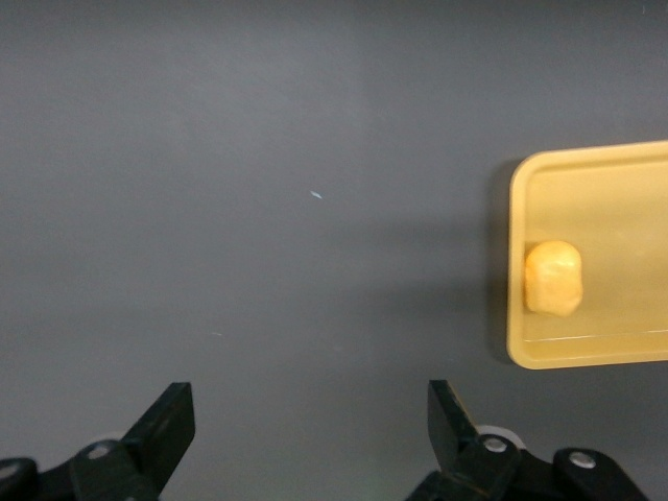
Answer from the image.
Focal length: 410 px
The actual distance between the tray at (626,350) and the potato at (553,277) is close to 16 cm.
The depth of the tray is 50 cm.
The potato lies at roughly 44 cm from the camera.
